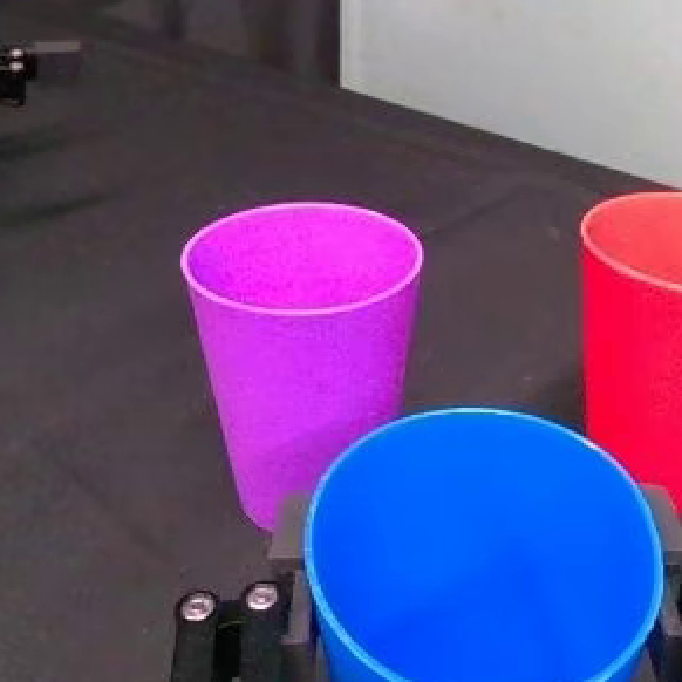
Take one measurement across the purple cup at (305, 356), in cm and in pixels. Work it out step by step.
True size ≈ 5.5 cm
Edge pixels: (208, 381), (413, 330)
Size in pixels = √((413 − 208)² + (381 − 330)²) = 211 px
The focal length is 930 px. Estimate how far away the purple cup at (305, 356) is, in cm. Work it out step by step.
Depth = focal length × true size ÷ size in pixels = 930 × 5.5 ÷ 211 = 24.2 cm
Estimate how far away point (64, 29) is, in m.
0.78
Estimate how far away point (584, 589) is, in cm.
17.8
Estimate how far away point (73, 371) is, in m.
0.33
